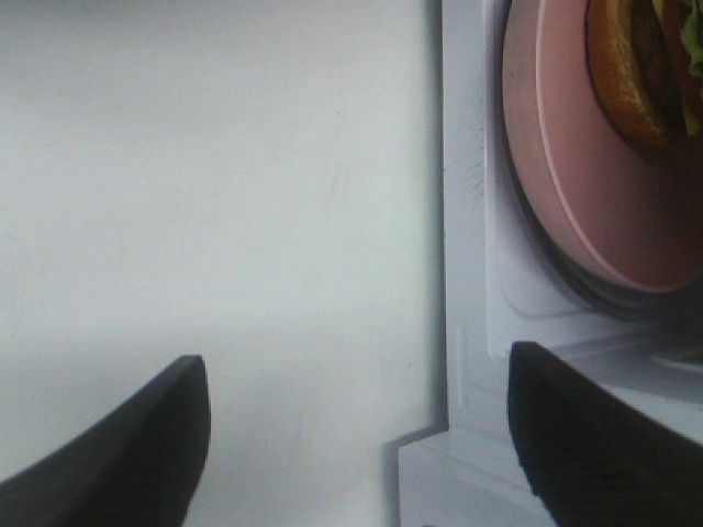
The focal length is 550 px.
**Question:** Suppose the microwave at (x=613, y=356) and a cup placed at the exact middle of the image trade positions. Which way does the microwave at (x=613, y=356) travel, right or left?
**Answer:** Left

**Question:** Bucketing x into two bins where bin 0 is the right half, which does the part of the pink plate at (x=618, y=203) fall in, column 1 or column 0?
**Answer:** Column 0

